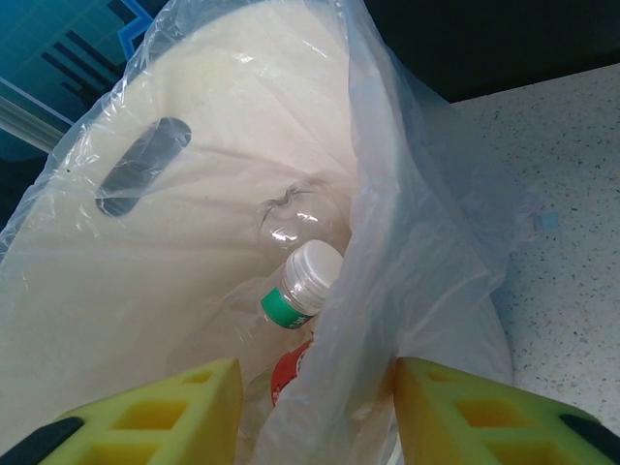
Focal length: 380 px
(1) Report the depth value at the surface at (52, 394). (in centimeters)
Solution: 22.2 cm
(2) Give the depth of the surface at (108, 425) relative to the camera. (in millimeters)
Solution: 61 mm
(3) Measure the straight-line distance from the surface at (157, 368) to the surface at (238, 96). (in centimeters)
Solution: 20.9 cm
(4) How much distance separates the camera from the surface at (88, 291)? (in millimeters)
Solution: 261 mm
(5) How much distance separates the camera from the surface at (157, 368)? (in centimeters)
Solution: 28.8 cm
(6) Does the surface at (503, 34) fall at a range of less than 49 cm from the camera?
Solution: yes
